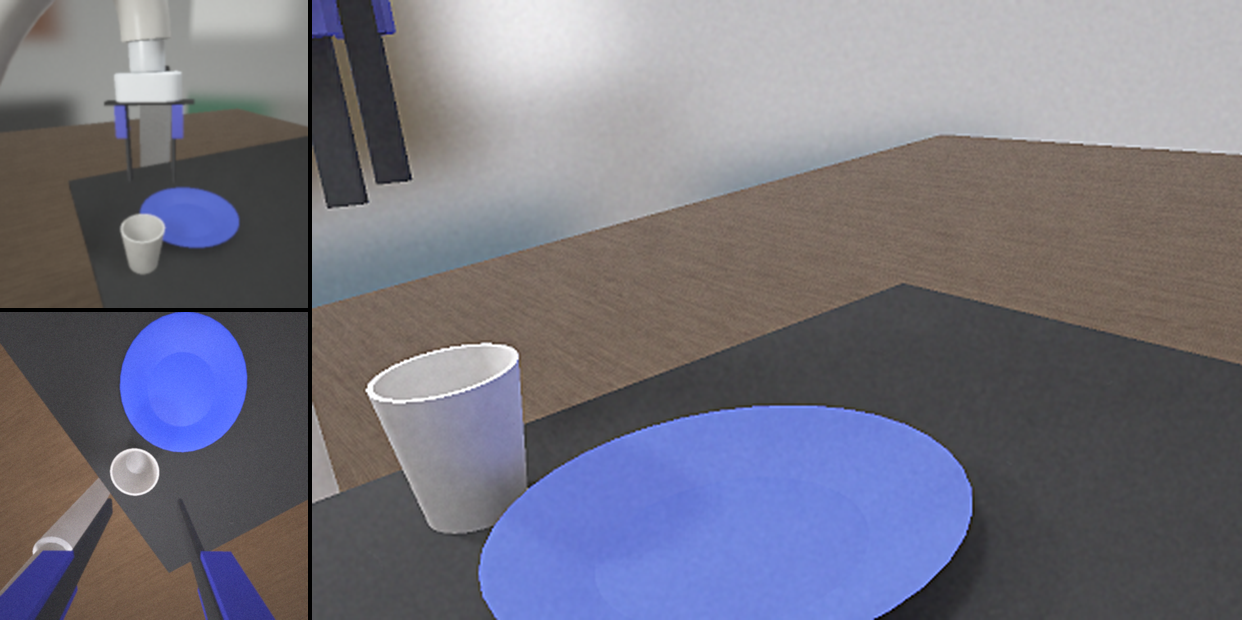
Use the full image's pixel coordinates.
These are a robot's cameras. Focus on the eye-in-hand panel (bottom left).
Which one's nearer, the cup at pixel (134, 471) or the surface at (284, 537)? the cup at pixel (134, 471)
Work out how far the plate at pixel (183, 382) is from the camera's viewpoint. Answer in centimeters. around 29.7 centimeters
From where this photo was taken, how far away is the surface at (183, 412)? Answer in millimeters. around 310 millimeters
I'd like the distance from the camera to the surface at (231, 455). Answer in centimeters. around 33.9 centimeters
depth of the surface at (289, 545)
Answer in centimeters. around 152.6 centimeters
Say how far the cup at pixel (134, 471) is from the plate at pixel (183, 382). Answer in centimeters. around 20.1 centimeters
